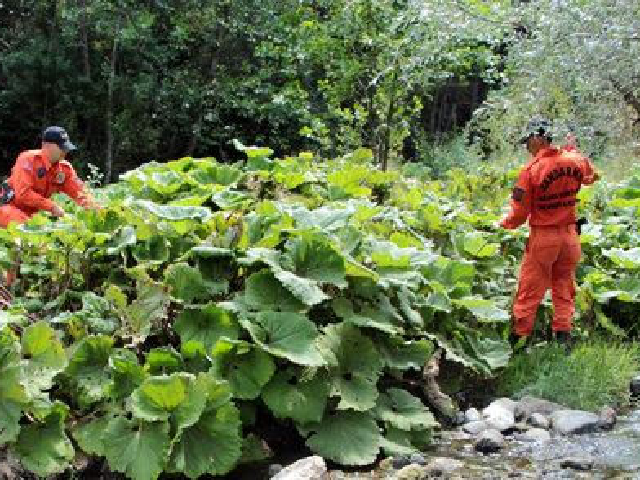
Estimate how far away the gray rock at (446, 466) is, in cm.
403.9
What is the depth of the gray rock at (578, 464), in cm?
410.2
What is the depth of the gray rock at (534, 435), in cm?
452.0
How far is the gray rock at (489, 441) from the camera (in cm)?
438.3
